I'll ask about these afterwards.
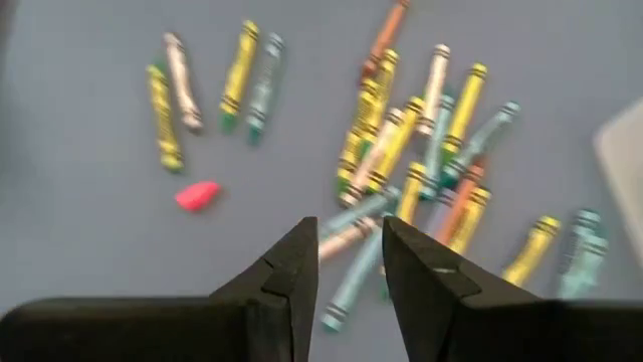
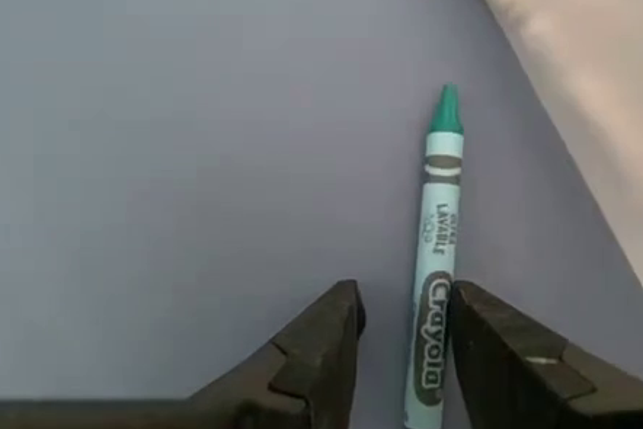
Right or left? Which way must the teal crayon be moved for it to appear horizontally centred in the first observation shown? left
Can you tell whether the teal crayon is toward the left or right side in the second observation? right
